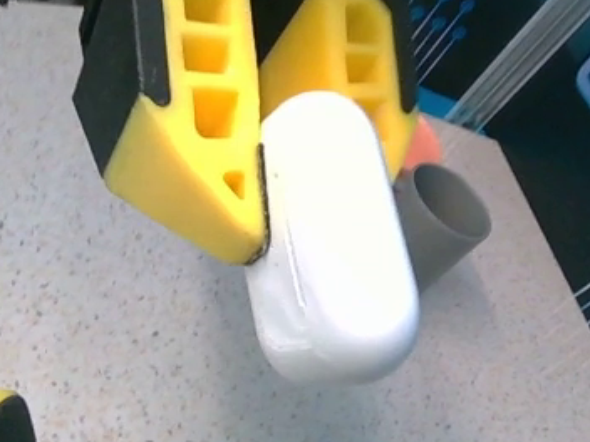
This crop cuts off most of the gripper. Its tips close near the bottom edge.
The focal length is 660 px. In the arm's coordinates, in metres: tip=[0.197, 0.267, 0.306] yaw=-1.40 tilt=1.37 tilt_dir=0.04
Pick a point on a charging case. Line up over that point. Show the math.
Charging case: at (334, 256)
Spot straight below the gripper: below the image
Gap right in the image ≈ 0.002 m
Gap up in the image ≈ 0.036 m
Image right, in the arm's axes = (cos(yaw), sin(yaw)) = (cos(-1.40), sin(-1.40)) = (0.170, -0.985)
Image up, in the arm's axes = (-sin(yaw), cos(yaw)) = (0.985, 0.170)
Move = gap right * image right + gap up * image up = 0.002 * (0.170, -0.985) + 0.036 * (0.985, 0.170) = (0.036, 0.004) m
Target = tip + move = (0.197, 0.267) + (0.036, 0.004) = (0.233, 0.271) m
Length of the move = sqrt(0.036^2 + 0.004^2) = 0.036 m
Lined up before moving (within 0.02 m)? 0.036 >= 0.02, so no
